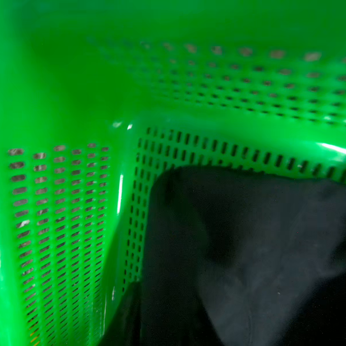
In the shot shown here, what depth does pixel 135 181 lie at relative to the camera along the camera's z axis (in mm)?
166

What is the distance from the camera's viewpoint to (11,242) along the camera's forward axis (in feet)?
0.36

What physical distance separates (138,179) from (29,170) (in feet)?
0.26

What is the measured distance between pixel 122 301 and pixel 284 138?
12.0 cm

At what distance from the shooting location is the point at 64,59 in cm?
8.4

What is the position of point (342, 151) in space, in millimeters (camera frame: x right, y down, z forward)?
(94, -11, 116)

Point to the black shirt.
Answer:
(243, 254)

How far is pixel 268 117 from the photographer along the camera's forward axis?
0.12m

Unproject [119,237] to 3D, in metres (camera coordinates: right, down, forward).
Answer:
(-0.054, 0.060, 0.187)

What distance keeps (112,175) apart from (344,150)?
15.4 cm

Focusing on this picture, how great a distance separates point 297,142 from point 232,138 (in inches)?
1.43

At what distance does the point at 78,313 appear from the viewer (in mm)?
177

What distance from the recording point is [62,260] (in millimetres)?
147

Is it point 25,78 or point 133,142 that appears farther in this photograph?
point 133,142

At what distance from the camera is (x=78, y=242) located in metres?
0.15

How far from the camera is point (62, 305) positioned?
0.519 ft

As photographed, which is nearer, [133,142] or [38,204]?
[38,204]

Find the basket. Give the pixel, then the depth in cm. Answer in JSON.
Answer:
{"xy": [63, 89], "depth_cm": 9.7}

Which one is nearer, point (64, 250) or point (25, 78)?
point (25, 78)
